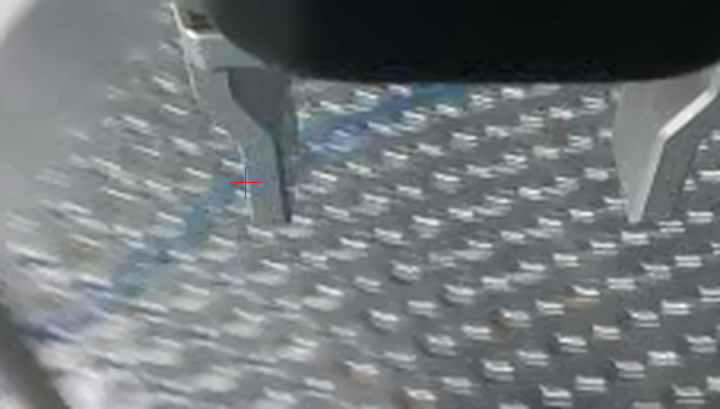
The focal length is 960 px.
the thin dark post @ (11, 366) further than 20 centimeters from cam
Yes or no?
yes
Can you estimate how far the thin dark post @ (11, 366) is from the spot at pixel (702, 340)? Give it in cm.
22.8 centimeters
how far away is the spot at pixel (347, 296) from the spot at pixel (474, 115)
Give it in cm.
9.0 centimeters
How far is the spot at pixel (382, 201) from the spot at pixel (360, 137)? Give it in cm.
2.8 centimeters
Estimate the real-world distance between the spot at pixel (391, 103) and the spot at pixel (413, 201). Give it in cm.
4.3 centimeters
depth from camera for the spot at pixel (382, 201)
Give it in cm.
34.7 centimeters
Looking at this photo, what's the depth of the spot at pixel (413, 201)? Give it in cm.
34.8 centimeters
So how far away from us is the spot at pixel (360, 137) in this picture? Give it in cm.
35.8 centimeters
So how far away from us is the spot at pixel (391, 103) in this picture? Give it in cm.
36.7 centimeters
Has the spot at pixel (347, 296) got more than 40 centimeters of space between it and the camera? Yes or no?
no
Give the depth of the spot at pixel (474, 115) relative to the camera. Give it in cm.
36.7 centimeters
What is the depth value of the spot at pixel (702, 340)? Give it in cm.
33.1 centimeters
